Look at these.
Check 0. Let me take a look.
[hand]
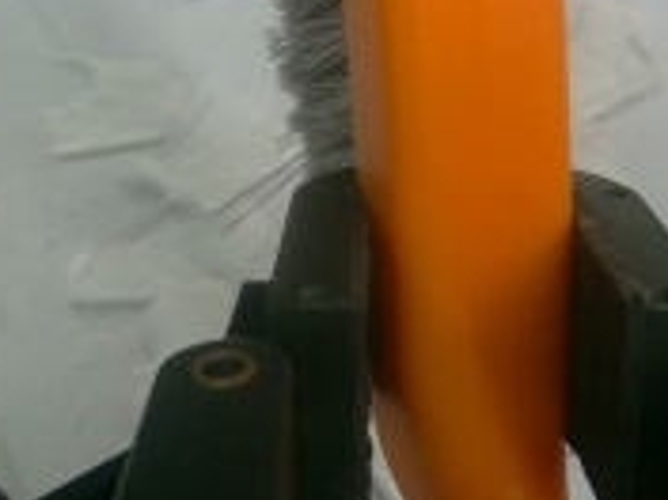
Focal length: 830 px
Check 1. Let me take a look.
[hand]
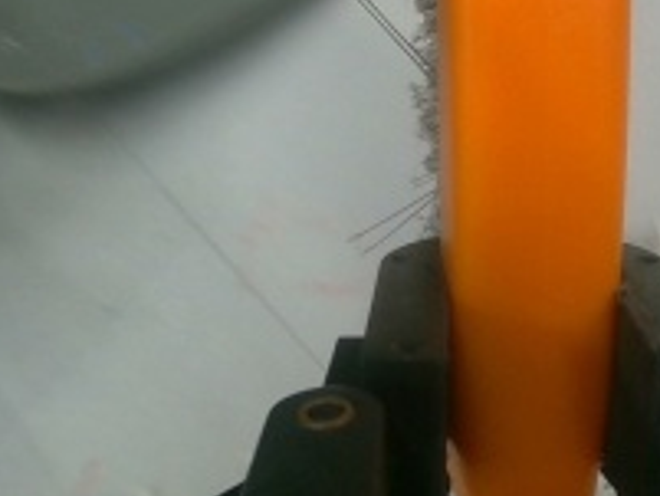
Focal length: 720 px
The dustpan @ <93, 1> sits three hundred eleven millimetres from the camera.
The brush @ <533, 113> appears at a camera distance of eighty-one millimetres.
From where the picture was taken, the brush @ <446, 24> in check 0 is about eighty-two millimetres away.
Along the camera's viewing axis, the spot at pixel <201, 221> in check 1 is two hundred fifty-six millimetres out.
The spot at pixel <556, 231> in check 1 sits eighty-two millimetres from the camera.
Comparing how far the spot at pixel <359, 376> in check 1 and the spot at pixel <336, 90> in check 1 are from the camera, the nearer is the spot at pixel <359, 376> in check 1.
